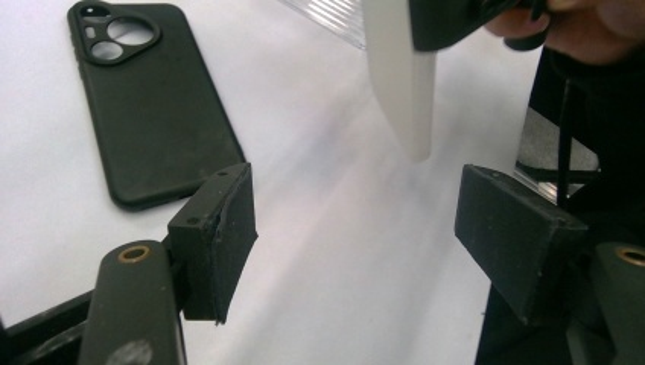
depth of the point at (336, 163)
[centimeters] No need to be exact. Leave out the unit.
24
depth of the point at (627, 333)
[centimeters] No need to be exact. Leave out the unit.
5
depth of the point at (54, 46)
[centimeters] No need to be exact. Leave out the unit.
22
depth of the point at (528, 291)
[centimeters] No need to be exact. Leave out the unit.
7
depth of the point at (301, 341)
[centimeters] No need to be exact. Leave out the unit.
18
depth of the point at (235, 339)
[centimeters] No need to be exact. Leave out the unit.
17
